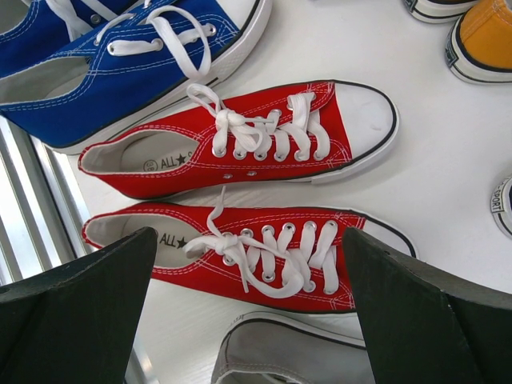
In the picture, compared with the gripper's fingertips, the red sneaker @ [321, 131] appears higher.
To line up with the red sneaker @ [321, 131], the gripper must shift right.
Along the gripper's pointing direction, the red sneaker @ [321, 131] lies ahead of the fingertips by 11.1 cm.
